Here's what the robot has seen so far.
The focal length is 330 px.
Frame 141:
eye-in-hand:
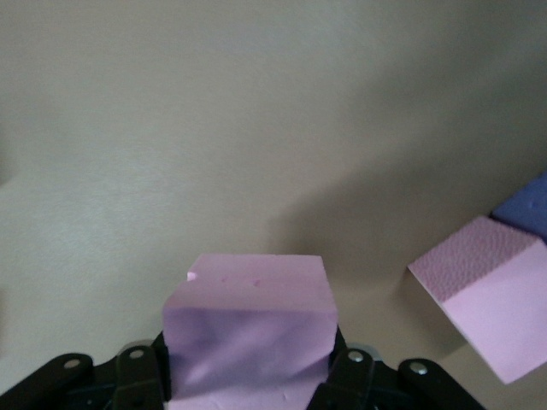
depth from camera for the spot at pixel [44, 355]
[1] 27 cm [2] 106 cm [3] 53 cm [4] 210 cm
1
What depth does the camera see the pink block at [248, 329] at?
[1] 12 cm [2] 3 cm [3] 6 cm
1
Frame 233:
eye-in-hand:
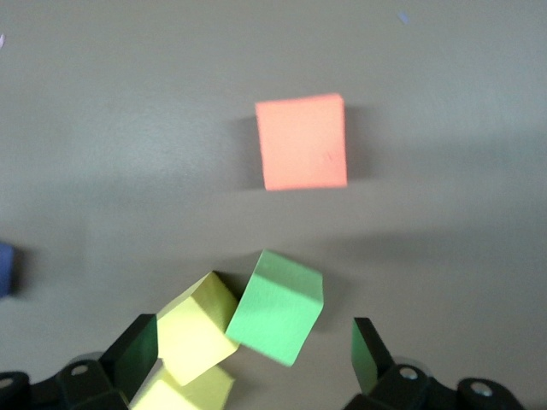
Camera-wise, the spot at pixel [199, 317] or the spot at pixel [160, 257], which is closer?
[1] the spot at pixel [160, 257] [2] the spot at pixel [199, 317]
2
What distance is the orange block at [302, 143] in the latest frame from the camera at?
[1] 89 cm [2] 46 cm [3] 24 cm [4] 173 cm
3
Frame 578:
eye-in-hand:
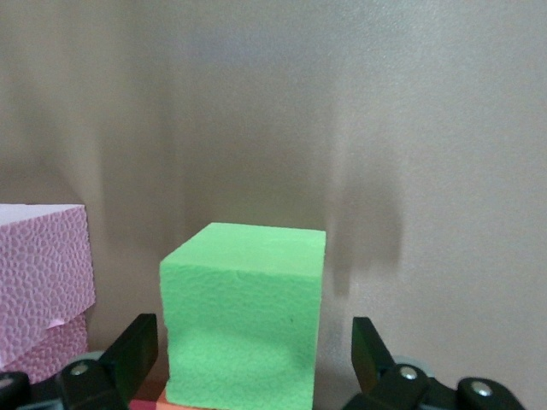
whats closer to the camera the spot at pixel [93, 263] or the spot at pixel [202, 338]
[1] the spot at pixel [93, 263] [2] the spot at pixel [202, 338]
2
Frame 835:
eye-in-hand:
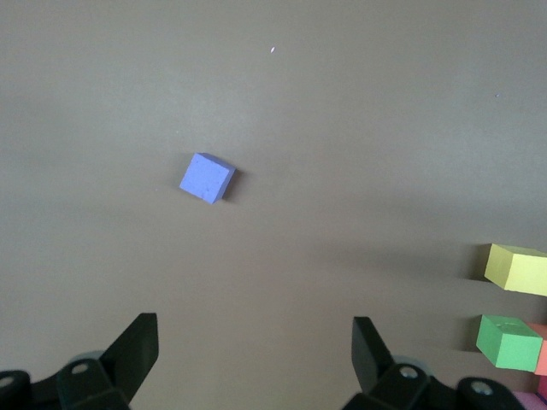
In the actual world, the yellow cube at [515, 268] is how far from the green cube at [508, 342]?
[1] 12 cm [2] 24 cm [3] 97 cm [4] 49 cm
1
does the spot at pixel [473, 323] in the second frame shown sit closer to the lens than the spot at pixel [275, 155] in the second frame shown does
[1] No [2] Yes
1
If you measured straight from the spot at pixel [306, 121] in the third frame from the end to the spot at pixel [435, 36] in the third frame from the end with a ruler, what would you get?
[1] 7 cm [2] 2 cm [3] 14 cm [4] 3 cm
3
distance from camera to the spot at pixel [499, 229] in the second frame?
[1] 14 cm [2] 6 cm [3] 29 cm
3
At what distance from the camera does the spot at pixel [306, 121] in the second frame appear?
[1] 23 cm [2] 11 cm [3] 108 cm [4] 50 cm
1
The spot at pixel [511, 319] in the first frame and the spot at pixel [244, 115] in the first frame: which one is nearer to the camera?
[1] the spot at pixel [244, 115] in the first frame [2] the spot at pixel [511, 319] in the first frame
2
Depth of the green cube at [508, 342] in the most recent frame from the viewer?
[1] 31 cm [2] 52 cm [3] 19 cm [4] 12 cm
2
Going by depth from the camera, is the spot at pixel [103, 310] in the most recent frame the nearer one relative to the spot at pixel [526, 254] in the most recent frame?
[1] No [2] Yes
1
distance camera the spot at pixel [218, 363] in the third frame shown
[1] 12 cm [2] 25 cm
1
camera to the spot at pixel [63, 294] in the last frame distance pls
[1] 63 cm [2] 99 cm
1
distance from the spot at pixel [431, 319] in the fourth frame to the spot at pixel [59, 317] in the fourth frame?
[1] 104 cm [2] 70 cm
2
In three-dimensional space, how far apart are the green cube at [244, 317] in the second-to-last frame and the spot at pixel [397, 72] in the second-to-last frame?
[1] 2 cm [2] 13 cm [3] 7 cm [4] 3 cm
2
